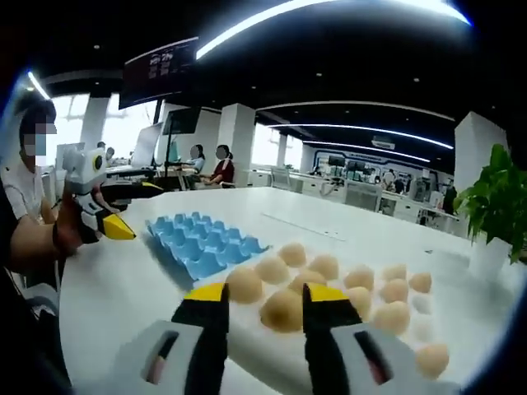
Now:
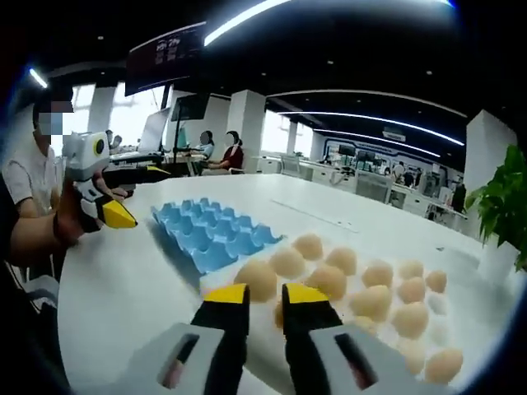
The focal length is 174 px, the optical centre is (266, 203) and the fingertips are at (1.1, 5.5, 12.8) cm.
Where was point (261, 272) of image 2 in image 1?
[247, 278]
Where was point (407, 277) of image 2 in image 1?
[389, 280]
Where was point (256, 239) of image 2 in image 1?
[244, 249]
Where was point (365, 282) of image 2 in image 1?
[346, 285]
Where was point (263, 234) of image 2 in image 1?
[251, 244]
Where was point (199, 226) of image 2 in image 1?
[191, 238]
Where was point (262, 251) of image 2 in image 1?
[249, 260]
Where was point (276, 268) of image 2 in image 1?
[261, 275]
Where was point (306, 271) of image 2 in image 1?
[289, 276]
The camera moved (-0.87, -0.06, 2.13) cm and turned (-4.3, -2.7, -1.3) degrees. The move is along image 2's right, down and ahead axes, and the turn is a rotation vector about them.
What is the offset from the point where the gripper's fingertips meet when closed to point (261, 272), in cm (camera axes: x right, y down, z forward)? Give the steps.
In image 1: (247, 278)
Lens distortion: too large to triangulate
Depth by eye ≈ 14.9 cm
Right of the camera ≈ -0.4 cm
Down from the camera ≈ 6.2 cm
From the fingertips = (right, down, depth) - fingertips = (-0.4, 6.2, 14.9) - (1.1, 5.5, 12.8) = (-1.5, 0.7, 2.1) cm
Between the fingers? no
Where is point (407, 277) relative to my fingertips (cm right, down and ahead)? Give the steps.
In image 1: (389, 280)
Lens distortion: too large to triangulate
Depth by eye ≈ 15.9 cm
Right of the camera ≈ 18.9 cm
Down from the camera ≈ 9.9 cm
From the fingertips = (right, down, depth) - fingertips = (18.9, 9.9, 15.9) - (1.1, 5.5, 12.8) = (17.8, 4.4, 3.1) cm
Between the fingers? no
